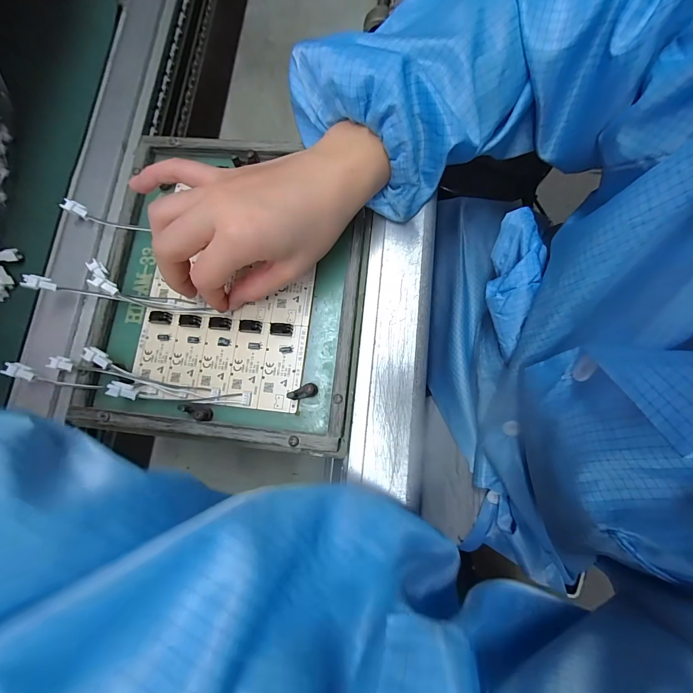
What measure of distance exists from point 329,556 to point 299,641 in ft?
0.13

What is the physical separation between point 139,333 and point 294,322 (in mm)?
123

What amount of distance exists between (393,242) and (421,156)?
60mm

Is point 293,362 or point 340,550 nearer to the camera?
point 340,550

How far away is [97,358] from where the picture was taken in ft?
0.77

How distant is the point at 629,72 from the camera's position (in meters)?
0.20

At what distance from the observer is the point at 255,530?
14.2cm

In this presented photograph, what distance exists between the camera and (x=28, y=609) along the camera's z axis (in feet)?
0.31

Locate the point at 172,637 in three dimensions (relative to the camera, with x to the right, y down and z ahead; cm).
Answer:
(-6.1, 10.3, 11.7)

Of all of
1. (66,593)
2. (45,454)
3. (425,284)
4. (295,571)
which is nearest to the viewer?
(66,593)

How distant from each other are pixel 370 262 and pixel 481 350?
18.5 cm

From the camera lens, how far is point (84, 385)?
9.55 inches

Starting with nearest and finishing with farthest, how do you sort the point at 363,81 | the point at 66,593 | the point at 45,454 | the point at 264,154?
the point at 66,593 < the point at 45,454 < the point at 363,81 < the point at 264,154

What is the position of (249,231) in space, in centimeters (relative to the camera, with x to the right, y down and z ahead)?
(-5.5, -6.5, 18.6)

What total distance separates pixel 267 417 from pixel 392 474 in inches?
3.80

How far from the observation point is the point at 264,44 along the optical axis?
0.44 meters

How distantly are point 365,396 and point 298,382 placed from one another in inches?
2.00

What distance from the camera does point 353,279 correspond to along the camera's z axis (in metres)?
0.25

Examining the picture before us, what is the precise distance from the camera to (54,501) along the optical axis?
0.12 m

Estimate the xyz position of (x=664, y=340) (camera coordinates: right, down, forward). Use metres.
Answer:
(0.170, -0.003, 0.176)

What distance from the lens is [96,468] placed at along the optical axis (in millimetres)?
134

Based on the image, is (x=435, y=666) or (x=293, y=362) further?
(x=293, y=362)

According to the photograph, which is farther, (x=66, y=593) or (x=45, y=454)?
(x=45, y=454)
